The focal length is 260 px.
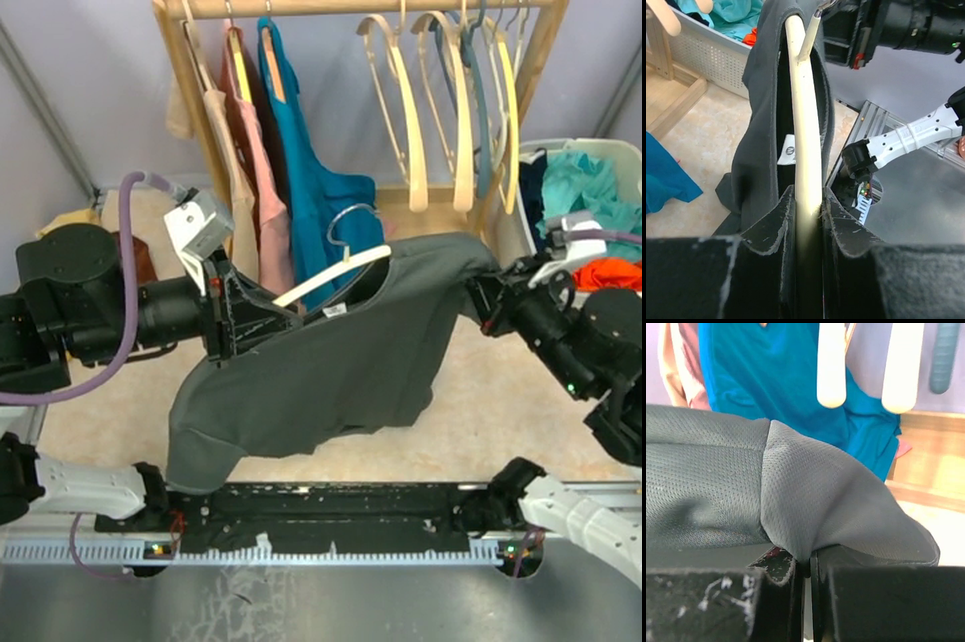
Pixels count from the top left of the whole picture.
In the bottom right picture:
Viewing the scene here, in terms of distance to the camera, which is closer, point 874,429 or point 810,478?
point 810,478

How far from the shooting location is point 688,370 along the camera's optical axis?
32.6 cm

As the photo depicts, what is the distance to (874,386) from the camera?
0.75m

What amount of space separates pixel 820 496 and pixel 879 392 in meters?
0.73

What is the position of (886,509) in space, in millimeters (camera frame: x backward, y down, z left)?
(-132, 14, -42)

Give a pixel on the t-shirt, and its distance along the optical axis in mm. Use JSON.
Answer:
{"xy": [802, 490], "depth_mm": 107}

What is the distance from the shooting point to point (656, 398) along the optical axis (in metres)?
0.83

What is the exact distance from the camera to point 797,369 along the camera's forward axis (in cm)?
49.9

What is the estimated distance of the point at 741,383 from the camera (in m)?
0.36

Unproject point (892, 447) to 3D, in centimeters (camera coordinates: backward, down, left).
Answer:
(-63.8, -8.7, -21.7)

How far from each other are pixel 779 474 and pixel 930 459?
593mm

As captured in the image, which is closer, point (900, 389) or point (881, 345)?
point (900, 389)

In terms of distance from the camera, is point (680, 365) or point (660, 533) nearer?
point (660, 533)

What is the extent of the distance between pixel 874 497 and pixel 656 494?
100mm

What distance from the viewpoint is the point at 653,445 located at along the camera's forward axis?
117mm

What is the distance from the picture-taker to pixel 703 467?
4.45 inches

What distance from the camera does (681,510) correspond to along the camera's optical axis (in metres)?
0.11

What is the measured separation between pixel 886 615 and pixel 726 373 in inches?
13.70
